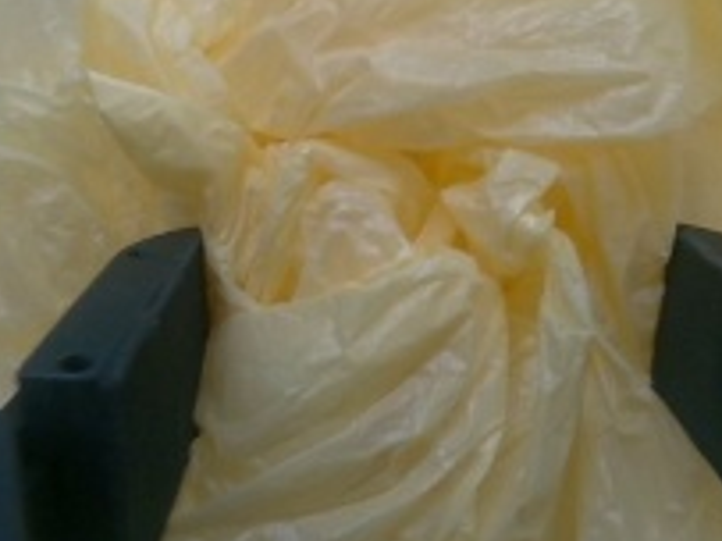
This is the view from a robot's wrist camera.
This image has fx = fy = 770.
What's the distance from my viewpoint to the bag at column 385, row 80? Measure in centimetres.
10.1 cm
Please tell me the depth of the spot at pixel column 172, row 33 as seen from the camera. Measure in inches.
4.6 in
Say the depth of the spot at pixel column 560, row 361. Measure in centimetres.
9.6 cm
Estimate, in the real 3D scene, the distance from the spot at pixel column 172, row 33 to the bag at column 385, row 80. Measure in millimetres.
37 mm
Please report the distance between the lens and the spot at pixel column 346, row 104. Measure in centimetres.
10.3 cm
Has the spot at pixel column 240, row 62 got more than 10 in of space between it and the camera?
no
